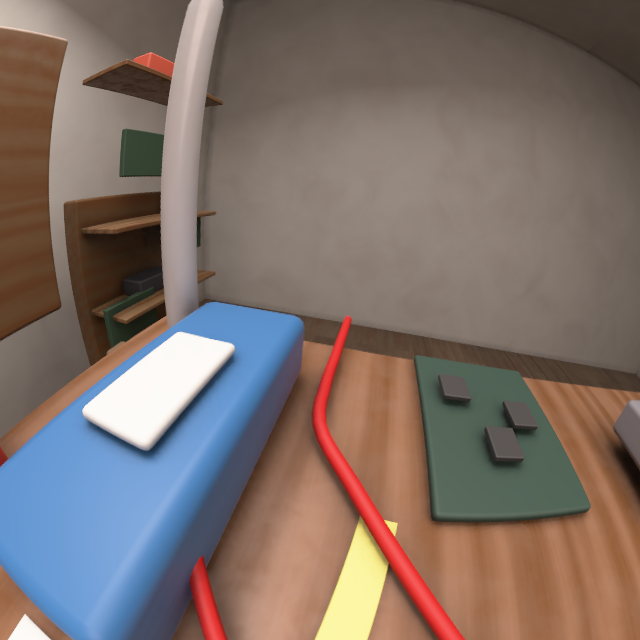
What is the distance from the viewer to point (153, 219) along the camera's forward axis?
759 mm

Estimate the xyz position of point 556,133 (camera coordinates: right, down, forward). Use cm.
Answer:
(176.7, -139.3, 138.5)

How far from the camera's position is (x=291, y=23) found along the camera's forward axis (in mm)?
1440

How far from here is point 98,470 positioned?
11.2 cm

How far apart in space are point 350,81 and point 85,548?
7.760ft

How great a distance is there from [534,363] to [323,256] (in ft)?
6.34

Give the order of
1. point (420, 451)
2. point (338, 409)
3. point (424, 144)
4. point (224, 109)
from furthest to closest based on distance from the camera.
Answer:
point (224, 109) > point (424, 144) > point (338, 409) > point (420, 451)

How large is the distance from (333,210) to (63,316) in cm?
181.6

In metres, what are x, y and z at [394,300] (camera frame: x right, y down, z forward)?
(0.561, -0.147, 2.177)

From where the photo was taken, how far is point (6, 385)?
0.73m

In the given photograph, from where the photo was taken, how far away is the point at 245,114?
181.8 centimetres

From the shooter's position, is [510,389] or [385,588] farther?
[510,389]

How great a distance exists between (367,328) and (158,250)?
64.86 inches

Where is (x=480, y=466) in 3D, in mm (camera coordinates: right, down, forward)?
(148, 135, 222)

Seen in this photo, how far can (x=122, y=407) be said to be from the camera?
145mm

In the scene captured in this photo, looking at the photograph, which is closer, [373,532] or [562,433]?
[373,532]

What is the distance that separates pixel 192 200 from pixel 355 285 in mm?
1948

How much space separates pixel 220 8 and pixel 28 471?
46.4 cm

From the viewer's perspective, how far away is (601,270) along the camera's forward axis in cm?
166.8

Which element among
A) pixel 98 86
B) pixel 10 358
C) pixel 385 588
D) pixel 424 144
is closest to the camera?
pixel 385 588

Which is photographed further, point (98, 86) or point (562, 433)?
point (98, 86)

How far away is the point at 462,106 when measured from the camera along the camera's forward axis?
1.51 meters

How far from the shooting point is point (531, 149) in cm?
150.3
